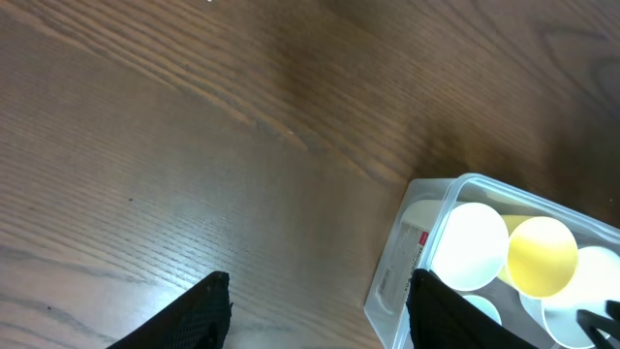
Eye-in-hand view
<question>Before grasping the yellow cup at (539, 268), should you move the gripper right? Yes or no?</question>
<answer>yes</answer>
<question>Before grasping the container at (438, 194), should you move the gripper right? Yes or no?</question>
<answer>yes</answer>
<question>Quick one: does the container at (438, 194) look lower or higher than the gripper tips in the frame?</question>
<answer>higher</answer>
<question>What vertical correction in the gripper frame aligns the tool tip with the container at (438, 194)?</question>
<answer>6.7 cm down</answer>
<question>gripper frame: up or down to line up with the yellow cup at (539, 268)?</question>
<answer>down</answer>
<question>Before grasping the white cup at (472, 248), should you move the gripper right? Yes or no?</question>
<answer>yes</answer>
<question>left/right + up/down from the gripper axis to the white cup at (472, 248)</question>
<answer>14.1 cm right and 10.7 cm down</answer>
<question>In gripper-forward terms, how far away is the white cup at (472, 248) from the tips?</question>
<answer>about 14.9 cm</answer>
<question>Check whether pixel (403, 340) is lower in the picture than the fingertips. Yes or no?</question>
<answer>yes</answer>
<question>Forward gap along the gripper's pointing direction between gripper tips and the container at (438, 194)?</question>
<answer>about 17.6 cm</answer>
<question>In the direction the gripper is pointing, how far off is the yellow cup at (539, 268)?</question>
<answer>about 15.9 cm</answer>
